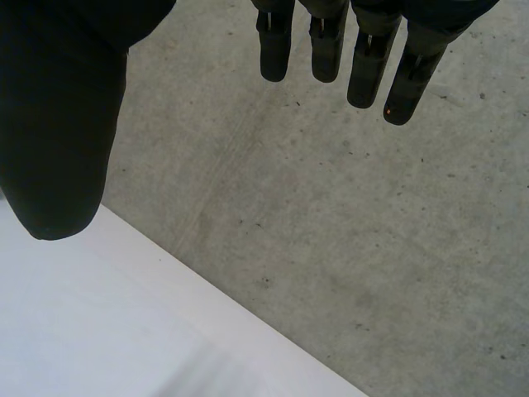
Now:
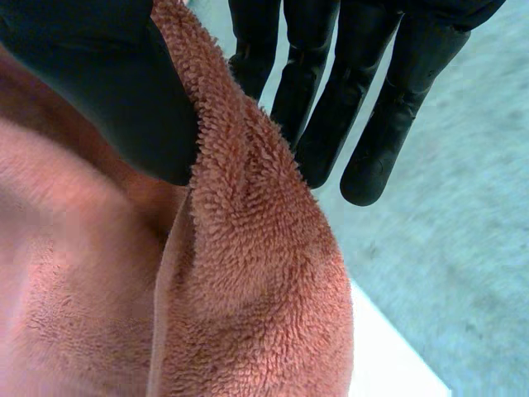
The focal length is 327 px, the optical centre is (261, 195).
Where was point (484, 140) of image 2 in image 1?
[330, 166]
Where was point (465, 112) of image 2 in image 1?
[311, 145]
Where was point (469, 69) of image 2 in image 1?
[306, 111]
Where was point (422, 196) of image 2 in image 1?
[295, 221]
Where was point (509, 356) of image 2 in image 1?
[390, 339]
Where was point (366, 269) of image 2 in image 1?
[264, 299]
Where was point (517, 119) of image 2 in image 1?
[348, 146]
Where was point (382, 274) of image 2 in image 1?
[279, 300]
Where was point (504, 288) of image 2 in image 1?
[373, 283]
